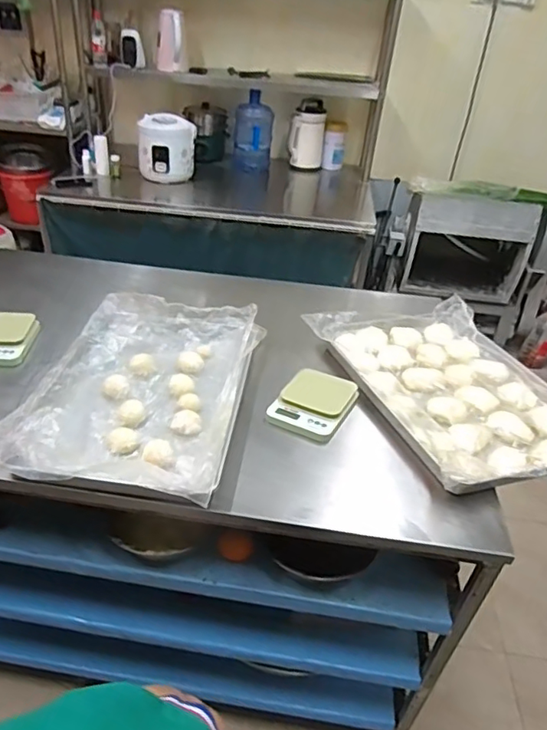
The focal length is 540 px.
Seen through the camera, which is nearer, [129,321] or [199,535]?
[199,535]

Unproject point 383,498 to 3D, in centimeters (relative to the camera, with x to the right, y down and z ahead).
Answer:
(20.4, 25.2, 100.3)

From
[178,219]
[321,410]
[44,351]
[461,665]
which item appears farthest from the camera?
[178,219]

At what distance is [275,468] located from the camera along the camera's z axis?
105.8 centimetres

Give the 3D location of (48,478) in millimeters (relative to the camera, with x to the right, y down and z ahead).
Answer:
(-393, 199, 908)

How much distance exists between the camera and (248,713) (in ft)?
4.585

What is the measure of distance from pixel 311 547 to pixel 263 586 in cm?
12.9

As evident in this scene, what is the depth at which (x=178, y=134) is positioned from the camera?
9.041ft

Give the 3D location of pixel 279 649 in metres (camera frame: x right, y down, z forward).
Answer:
(0.016, 0.709, 1.272)

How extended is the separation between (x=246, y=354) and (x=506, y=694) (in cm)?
125.8

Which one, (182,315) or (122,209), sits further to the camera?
(122,209)

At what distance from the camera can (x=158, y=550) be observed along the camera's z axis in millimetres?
1062

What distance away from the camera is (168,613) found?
1.313 metres

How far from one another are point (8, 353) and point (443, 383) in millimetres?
1051

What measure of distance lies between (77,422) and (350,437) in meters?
0.568

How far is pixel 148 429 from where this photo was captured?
1085 mm

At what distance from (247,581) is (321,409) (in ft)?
1.315

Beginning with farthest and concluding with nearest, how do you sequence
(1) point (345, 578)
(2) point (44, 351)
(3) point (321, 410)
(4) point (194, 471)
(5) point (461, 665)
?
(5) point (461, 665)
(2) point (44, 351)
(3) point (321, 410)
(1) point (345, 578)
(4) point (194, 471)

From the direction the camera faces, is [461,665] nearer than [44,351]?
No

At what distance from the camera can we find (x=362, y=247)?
2658 millimetres

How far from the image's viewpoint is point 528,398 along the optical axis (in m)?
1.299

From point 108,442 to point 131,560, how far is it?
26.4 centimetres

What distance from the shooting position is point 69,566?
3.544 feet
